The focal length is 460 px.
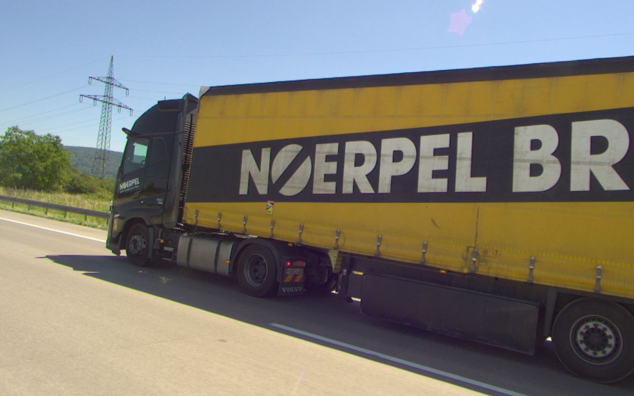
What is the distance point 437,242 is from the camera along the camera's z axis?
664cm

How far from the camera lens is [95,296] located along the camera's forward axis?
7186 millimetres

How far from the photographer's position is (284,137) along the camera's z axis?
8.69m

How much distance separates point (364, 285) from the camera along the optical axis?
9.42 metres

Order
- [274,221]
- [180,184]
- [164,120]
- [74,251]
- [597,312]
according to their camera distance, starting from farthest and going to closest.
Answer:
[74,251], [164,120], [180,184], [274,221], [597,312]

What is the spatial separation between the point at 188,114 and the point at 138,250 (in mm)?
3216

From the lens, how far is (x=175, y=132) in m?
10.6

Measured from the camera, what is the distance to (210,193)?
408 inches

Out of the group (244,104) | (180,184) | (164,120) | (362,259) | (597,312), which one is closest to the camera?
(597,312)

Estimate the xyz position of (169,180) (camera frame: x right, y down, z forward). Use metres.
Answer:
(-3.19, -0.34, 10.47)

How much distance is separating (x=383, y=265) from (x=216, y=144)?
190 inches

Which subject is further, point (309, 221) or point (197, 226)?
point (197, 226)

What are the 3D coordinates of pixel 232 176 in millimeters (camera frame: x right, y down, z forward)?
(-1643, -396, 9318)

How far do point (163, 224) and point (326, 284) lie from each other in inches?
194

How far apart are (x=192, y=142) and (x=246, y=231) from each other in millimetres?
2567

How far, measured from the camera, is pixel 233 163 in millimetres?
9333

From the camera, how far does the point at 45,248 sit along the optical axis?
1278 centimetres

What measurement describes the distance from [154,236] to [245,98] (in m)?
3.74

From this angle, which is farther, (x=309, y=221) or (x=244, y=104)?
(x=244, y=104)

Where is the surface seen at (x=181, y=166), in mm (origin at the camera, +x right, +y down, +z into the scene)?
(-2922, -634, 10470)

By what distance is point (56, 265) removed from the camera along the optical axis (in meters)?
10.1

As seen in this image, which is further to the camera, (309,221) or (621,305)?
(309,221)

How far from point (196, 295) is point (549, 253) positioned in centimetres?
587
